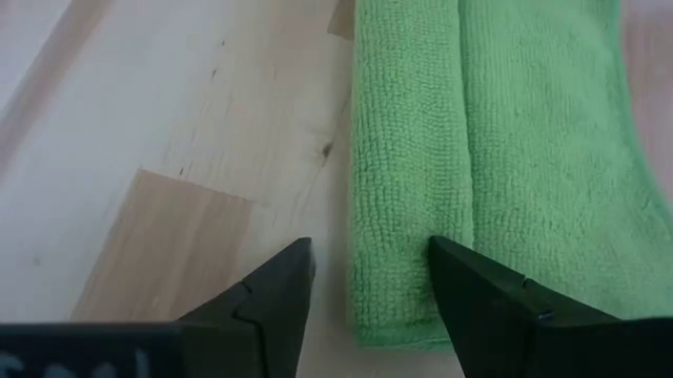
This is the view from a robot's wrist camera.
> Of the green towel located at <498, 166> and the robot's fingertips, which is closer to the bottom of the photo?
The robot's fingertips
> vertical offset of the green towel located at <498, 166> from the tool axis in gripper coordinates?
Up: 22 millimeters
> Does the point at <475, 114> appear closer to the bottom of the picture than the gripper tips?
No
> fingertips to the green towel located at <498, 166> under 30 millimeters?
No
